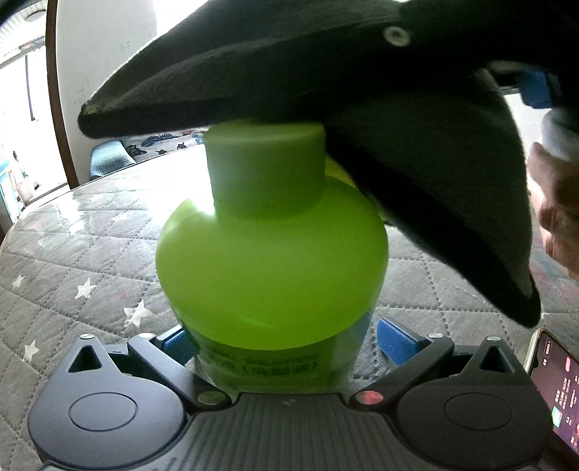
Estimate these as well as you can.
larger camera distance the spot at pixel (397, 244) or the spot at pixel (248, 421) = The spot at pixel (397, 244).
the spot at pixel (215, 231) depth = 7 cm.
the spot at pixel (248, 337) to the spot at pixel (350, 124) straight line = 6 cm.
the spot at pixel (515, 263) camera depth = 6 cm.
